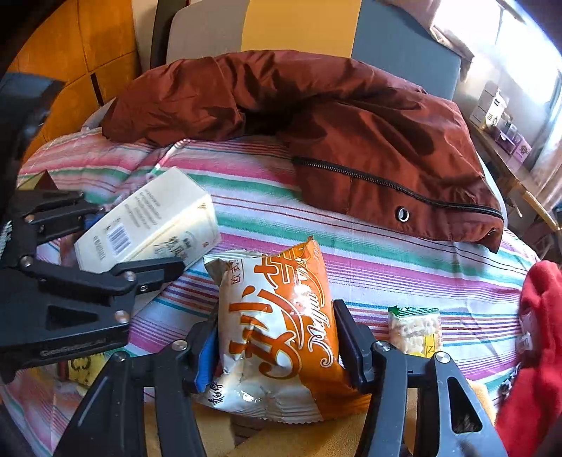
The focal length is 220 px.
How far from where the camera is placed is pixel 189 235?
5.13 inches

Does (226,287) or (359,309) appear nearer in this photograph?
(226,287)

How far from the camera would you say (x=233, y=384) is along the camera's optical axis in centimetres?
6.9

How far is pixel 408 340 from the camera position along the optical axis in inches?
4.72

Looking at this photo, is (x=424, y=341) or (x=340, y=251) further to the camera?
(x=340, y=251)

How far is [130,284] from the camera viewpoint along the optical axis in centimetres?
8.8

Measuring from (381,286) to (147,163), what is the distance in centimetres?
28.5

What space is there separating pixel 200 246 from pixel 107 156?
262mm

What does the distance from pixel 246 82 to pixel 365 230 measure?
20.0cm

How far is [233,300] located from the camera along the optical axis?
0.085 m

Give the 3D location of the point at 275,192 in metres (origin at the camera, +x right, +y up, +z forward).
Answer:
(-0.004, 0.051, 0.201)

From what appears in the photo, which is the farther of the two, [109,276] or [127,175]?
[127,175]

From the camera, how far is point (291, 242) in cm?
17.4

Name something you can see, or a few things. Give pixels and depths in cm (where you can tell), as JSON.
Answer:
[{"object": "rust-brown jacket", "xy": [333, 130], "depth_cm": 17.8}, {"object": "striped cloth", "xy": [386, 253], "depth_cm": 17.5}, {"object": "small green-topped snack pack", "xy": [416, 328], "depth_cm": 12.4}, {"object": "red garment", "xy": [537, 347]}]

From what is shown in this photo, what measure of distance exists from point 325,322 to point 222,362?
0.145ft

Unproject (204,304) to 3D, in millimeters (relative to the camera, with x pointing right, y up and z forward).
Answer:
(-53, -41, 142)

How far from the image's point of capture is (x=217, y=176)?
0.680 ft

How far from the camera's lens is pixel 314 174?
188 mm
